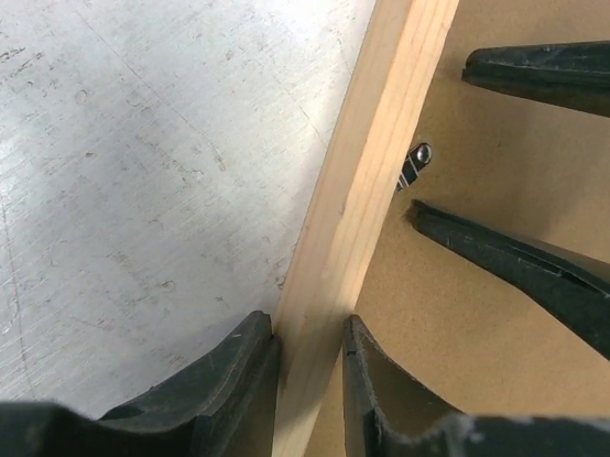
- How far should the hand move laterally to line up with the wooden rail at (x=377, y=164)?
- Looks like 20mm right.
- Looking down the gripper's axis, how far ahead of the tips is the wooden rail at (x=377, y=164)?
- Roughly 27mm ahead of the tips.
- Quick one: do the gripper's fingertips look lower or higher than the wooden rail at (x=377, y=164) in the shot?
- In the shot, the gripper's fingertips appear lower than the wooden rail at (x=377, y=164).
